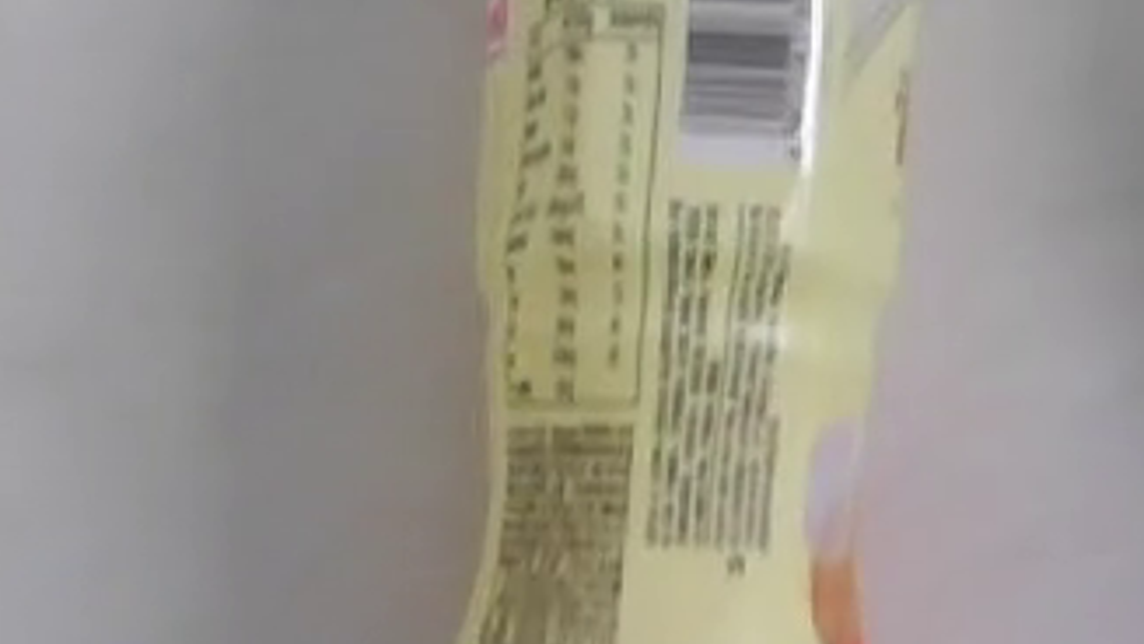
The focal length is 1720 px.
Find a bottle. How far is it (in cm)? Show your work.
Position in the image: (708, 12)
Edges: (483, 297), (881, 320)
Apparent size = sqrt((881 - 483)^2 + (320 - 297)^2) = 399 px
True size: about 5.8 cm
Depth = focal length * true size / apparent size = 1720 * 5.8 / 399 = 25.0 cm
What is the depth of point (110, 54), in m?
0.298
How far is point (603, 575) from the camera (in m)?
0.234
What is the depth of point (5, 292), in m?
0.297
